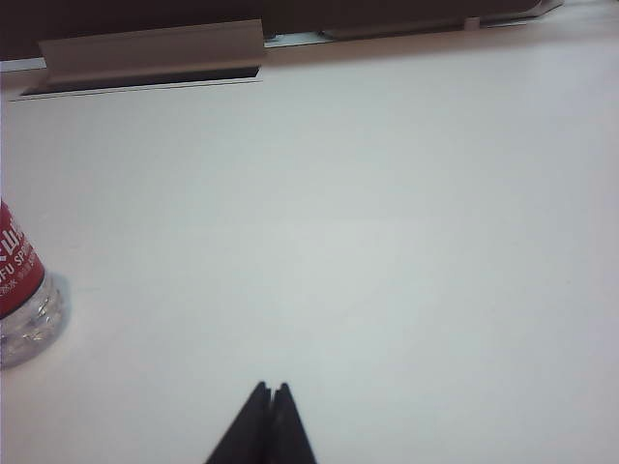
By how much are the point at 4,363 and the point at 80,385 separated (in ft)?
0.18

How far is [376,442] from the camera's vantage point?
19.9 cm

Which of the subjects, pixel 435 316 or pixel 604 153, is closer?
pixel 435 316

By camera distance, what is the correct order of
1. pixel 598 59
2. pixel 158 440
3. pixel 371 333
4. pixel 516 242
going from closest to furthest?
pixel 158 440, pixel 371 333, pixel 516 242, pixel 598 59

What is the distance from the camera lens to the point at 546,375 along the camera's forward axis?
21.6 cm

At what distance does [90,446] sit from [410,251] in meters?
0.21

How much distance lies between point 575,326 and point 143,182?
1.201 ft

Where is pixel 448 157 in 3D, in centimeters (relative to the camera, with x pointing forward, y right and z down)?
(39.1, 11.8, -6.5)

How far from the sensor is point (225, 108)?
54.1cm

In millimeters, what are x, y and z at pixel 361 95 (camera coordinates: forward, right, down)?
(526, 55, -162)

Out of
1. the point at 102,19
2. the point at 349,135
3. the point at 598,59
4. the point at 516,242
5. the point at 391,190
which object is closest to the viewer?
the point at 516,242

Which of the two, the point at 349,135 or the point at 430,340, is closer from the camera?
the point at 430,340

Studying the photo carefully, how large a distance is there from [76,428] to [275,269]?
0.14 metres

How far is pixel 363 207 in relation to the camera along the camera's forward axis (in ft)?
1.13

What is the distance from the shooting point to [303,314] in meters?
0.26

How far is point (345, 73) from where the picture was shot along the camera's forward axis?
59.0 centimetres

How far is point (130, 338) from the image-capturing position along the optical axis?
0.27 metres

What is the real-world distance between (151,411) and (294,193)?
0.665 feet

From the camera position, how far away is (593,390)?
207 mm

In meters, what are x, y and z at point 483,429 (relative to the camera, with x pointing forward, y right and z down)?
(0.199, 0.076, 0.090)

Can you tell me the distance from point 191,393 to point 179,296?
0.252 feet

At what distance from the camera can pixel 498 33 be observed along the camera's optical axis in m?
0.65

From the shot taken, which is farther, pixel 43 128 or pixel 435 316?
pixel 43 128
